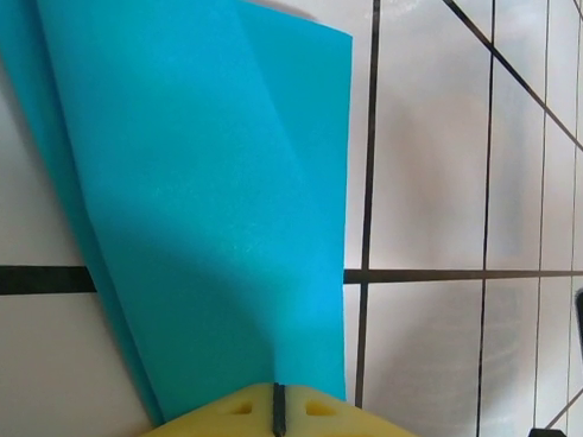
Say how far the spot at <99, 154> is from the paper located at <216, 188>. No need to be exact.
2 cm
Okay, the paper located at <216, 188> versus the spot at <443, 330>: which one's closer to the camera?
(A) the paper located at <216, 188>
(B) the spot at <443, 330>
A
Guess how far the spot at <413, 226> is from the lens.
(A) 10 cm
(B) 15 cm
B
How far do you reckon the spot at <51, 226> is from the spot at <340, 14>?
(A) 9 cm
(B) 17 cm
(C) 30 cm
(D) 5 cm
A
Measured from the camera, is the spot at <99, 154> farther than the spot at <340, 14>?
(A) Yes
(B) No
B
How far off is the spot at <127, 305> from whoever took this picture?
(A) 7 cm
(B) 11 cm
A
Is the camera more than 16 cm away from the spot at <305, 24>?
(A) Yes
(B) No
B
